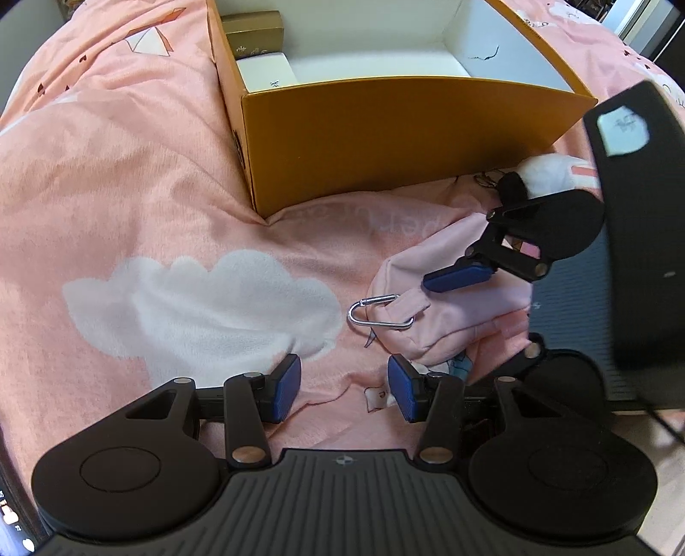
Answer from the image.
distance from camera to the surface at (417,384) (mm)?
108
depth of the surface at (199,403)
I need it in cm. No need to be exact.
9
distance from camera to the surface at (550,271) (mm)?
126
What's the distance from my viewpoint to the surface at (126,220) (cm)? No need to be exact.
16
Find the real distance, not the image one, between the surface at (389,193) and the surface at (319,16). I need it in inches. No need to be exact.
9
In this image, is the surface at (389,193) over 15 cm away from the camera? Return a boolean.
True
